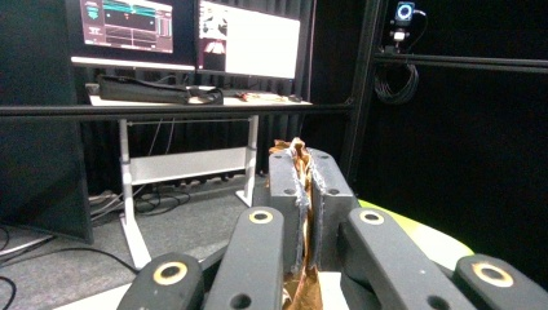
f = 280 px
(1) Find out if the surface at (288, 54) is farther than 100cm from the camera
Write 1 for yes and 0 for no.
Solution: 1
